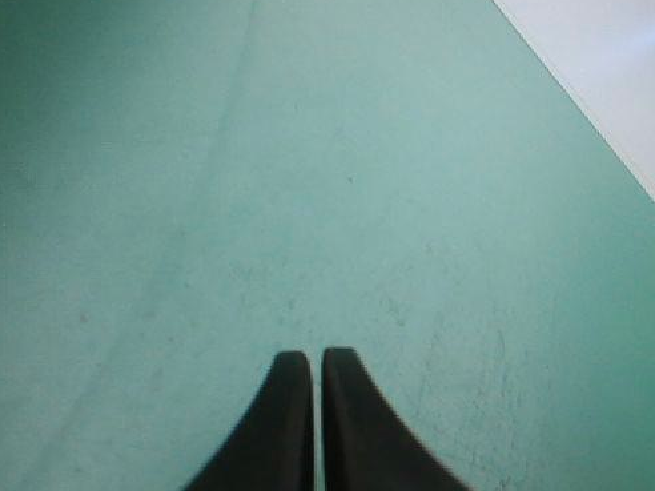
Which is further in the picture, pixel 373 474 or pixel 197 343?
pixel 197 343

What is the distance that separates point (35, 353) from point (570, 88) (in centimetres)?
55.5

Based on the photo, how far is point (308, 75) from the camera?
38.0 cm

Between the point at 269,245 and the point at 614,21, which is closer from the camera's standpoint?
the point at 269,245

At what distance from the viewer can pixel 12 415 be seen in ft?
0.739

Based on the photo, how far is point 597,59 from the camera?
2.001ft

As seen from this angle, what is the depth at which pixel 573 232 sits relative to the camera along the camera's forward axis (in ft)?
1.831

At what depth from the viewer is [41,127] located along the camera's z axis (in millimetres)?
259

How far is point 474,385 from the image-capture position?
16.10 inches

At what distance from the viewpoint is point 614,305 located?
570 mm

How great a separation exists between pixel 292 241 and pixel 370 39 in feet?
0.566

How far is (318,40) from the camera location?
15.56 inches

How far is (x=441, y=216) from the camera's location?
436 mm

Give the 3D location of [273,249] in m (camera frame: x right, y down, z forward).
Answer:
(-0.027, 0.002, 0.326)

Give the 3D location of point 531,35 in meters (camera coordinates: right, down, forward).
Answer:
(0.188, -0.195, 0.612)

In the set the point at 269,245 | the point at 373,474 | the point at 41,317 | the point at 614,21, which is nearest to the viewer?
the point at 373,474

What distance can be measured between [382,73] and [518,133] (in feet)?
0.540

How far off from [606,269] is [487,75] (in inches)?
7.85

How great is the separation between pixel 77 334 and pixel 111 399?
28mm

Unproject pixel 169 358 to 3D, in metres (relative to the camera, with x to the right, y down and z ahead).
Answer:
(-0.065, 0.047, 0.271)

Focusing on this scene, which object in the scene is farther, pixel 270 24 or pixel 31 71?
pixel 270 24

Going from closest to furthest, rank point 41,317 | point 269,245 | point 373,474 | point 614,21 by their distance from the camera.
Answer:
point 373,474, point 41,317, point 269,245, point 614,21
